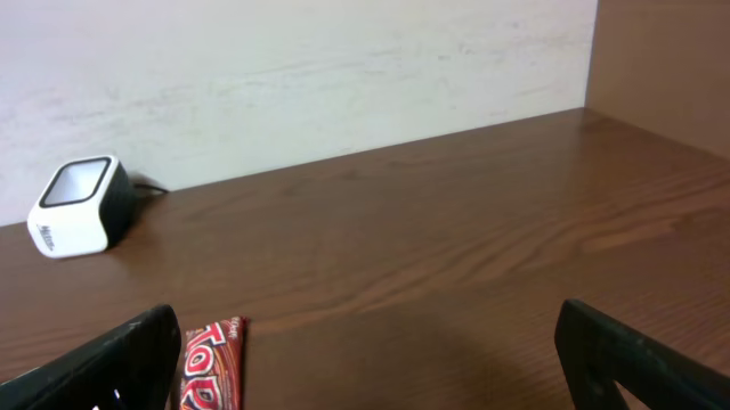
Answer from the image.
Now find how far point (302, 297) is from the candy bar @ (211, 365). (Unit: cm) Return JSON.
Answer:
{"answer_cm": 9.6}
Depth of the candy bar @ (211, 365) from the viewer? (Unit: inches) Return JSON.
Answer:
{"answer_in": 10.4}
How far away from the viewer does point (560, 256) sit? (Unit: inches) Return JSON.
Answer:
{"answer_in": 13.2}
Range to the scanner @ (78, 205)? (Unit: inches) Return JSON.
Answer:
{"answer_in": 17.0}
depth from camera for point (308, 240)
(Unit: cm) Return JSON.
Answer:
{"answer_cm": 41.2}
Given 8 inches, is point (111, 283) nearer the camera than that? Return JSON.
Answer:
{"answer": false}
